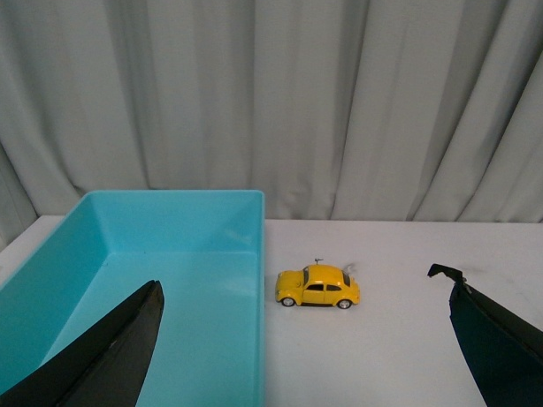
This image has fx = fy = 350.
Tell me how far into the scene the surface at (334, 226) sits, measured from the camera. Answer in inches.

23.5

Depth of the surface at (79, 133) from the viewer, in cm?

51.5

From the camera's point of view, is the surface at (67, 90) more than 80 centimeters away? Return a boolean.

False

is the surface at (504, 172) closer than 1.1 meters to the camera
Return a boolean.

True

